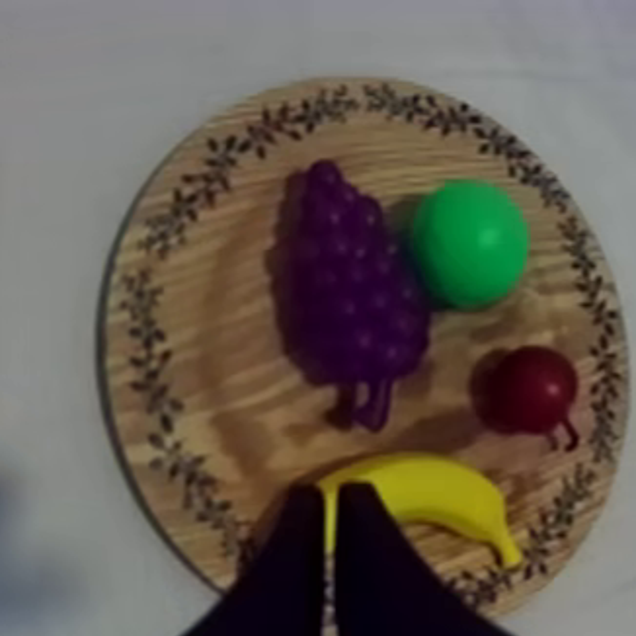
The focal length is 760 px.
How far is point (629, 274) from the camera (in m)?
0.51
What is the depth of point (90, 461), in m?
0.36
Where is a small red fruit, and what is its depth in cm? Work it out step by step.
Position in the image: (531, 383)
Opposite edges: (484, 397), (574, 397)
Apparent size = 574 - 484 = 90 px
True size: about 5.2 cm
Distance from the camera = focal length * true size / apparent size = 760 * 5.2 / 90 = 43.9 cm
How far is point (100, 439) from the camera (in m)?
0.36
